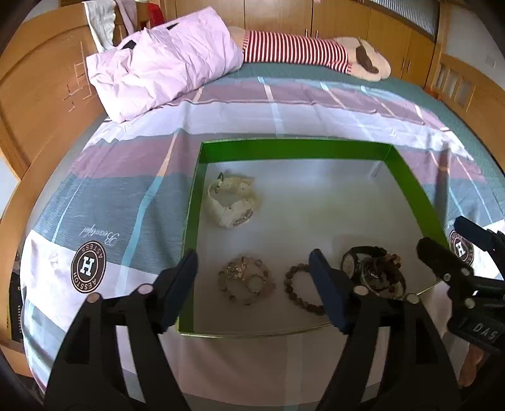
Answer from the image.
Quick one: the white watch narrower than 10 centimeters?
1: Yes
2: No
1

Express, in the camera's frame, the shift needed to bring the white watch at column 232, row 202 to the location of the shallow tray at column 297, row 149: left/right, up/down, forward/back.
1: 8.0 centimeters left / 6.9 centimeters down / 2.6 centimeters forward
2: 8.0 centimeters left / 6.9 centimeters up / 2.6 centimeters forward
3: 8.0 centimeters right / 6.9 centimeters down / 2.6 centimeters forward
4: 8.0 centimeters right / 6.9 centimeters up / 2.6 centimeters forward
4

